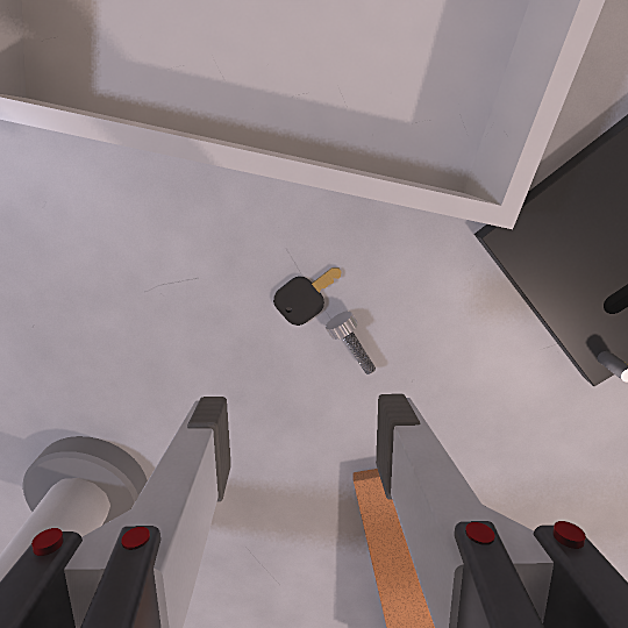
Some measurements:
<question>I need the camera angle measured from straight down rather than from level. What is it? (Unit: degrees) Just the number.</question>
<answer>22</answer>
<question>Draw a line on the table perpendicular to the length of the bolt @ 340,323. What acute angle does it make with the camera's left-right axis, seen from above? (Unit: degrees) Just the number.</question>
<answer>31</answer>
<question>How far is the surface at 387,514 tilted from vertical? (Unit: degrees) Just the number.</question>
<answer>70</answer>
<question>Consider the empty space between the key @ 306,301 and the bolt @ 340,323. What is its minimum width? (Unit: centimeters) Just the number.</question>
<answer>0.8</answer>
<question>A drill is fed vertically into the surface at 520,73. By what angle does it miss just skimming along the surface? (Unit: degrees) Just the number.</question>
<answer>0</answer>
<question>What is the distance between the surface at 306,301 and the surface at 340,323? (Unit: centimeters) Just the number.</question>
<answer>2.6</answer>
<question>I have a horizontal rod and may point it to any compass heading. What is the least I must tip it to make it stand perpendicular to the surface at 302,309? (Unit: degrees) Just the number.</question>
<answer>90</answer>
